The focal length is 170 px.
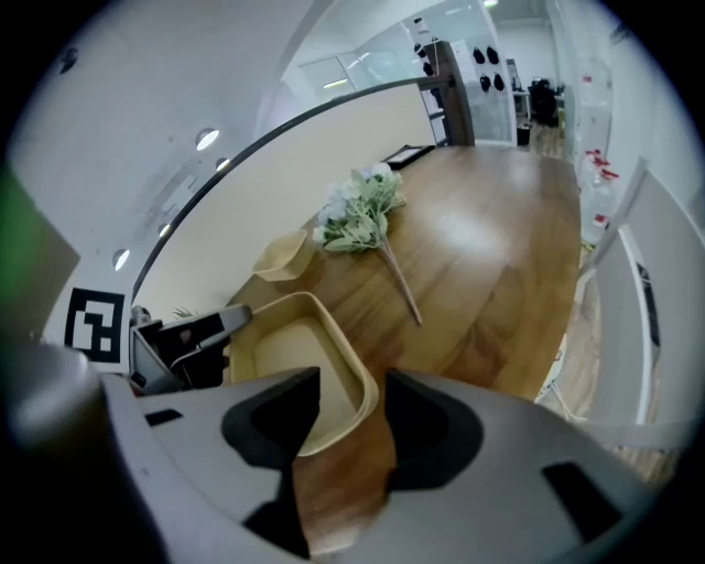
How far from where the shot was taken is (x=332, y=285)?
10.82 inches

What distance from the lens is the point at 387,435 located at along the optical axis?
0.121 meters

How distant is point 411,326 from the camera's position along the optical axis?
0.578ft

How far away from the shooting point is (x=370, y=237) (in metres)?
0.267

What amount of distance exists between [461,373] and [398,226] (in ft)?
0.808

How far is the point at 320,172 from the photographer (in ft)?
1.470

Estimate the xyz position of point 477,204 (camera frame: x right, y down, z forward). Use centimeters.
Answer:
(21.0, -13.9, 22.8)

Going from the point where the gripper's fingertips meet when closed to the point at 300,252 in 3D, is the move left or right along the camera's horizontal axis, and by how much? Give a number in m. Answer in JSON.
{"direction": "left", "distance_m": 0.101}

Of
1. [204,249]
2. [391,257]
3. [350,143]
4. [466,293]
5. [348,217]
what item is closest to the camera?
[466,293]

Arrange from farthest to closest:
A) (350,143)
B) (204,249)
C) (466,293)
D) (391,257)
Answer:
(350,143), (204,249), (391,257), (466,293)

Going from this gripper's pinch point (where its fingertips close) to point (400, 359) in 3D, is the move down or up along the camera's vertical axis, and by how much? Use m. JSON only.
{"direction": "down", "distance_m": 0.023}

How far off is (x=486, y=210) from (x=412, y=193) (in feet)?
0.545

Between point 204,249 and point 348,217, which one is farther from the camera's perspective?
point 204,249

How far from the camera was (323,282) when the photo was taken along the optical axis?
0.289 metres

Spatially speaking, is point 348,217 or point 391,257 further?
point 348,217

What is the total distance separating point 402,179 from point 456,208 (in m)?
0.217

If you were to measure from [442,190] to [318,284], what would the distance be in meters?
0.313

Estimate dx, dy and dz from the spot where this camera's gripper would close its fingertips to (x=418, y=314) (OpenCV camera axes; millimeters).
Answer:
(79, -21, 72)

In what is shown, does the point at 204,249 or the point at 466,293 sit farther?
the point at 204,249

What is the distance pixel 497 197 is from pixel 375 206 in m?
0.220

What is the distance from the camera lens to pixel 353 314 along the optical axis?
223 millimetres

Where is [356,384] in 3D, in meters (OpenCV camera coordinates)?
(0.003, 0.105, 0.162)

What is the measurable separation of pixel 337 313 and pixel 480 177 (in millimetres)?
394

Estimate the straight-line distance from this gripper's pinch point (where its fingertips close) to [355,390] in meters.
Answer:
0.077

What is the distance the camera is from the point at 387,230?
29.1 cm

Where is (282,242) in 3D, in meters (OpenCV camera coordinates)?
(-0.188, -0.114, 0.412)

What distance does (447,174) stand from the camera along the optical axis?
31.6 centimetres
